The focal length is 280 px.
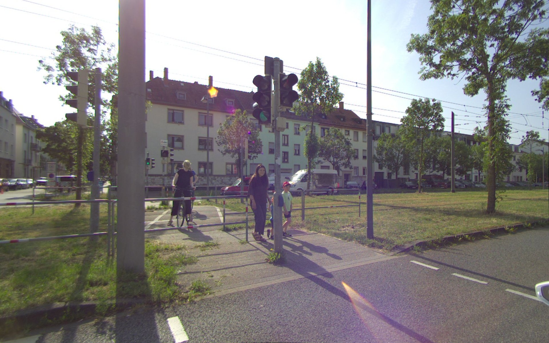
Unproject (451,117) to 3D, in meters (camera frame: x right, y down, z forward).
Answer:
(18.83, -5.80, 30.34)

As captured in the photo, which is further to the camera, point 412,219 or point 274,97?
point 412,219

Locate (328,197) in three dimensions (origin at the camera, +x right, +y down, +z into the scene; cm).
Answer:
(321, 143, 1746)

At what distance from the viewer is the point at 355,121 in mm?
52920

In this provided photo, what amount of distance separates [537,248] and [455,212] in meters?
4.34

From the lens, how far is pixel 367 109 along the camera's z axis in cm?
633

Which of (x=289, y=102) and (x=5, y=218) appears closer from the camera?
(x=289, y=102)

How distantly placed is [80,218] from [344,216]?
8.28 m

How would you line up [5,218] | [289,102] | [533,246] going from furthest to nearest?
[5,218]
[533,246]
[289,102]

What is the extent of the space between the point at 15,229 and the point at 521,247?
459 inches

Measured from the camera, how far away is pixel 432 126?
84.0ft

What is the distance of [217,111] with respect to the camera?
125 ft

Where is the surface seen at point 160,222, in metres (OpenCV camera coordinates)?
(-3.31, 1.33, 8.05)

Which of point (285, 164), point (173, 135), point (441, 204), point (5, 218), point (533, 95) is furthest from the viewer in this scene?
point (285, 164)

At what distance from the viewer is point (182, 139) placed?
117ft

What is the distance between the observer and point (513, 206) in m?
12.6

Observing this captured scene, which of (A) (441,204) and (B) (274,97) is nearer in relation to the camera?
(B) (274,97)

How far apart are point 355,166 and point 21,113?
65291 millimetres

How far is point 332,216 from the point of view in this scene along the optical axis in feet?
29.9

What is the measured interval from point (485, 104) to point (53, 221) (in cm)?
1469

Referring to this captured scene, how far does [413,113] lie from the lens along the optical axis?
27031mm

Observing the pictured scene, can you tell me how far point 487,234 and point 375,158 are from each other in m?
41.0

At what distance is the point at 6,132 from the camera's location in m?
44.7
